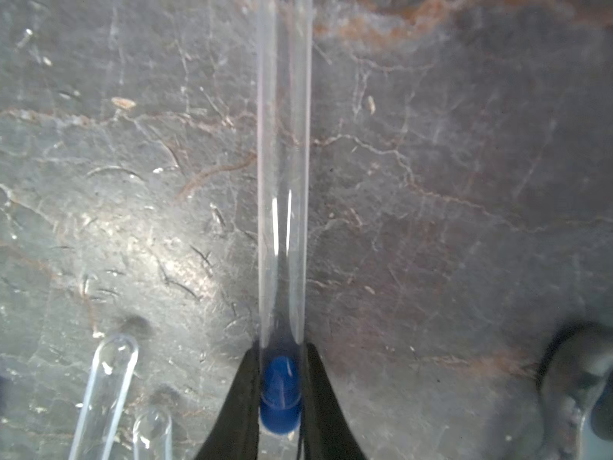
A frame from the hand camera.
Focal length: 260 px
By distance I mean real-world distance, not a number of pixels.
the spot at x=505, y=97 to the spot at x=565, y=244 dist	0.051 metres
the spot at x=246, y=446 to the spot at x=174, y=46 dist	0.104 metres
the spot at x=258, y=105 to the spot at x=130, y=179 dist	0.047 metres
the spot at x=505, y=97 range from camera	0.081 metres
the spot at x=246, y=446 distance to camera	0.066 metres
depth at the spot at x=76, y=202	0.078 metres
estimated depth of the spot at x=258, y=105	0.075 metres
